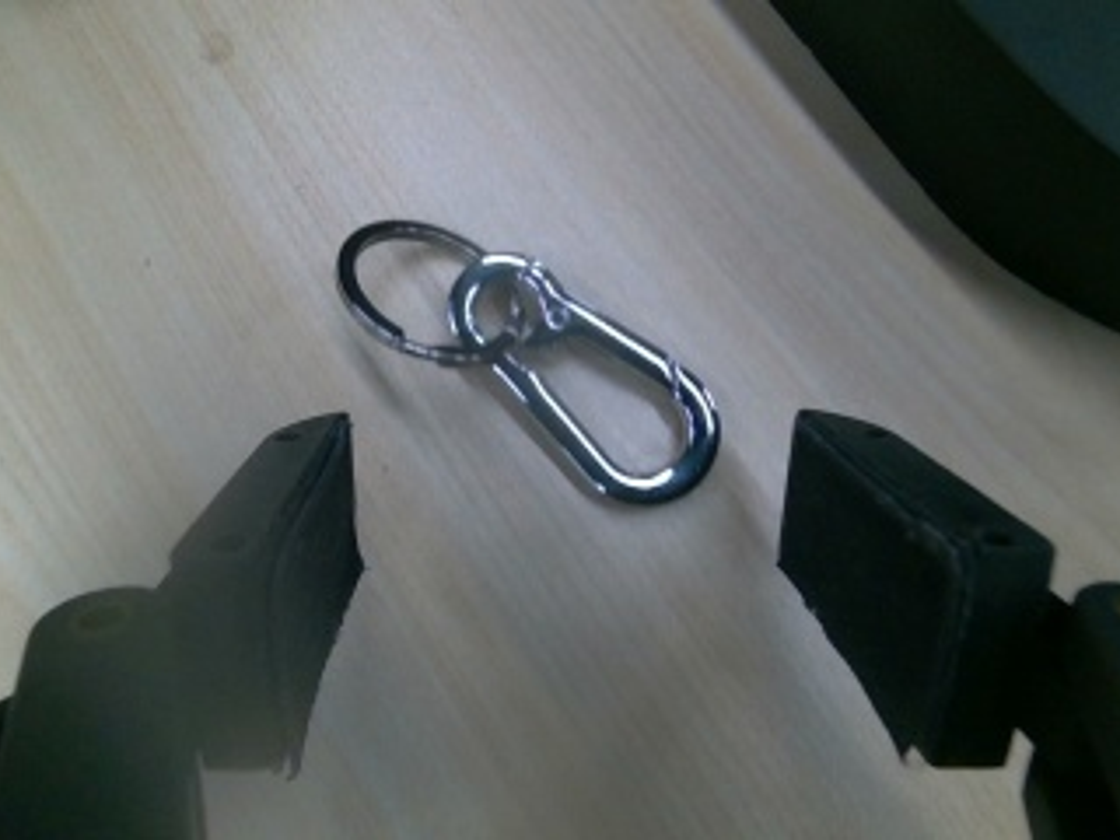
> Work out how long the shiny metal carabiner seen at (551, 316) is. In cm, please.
5.0 centimetres.
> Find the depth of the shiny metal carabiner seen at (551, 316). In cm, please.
12.4 centimetres.
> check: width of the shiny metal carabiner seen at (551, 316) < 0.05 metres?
Yes.
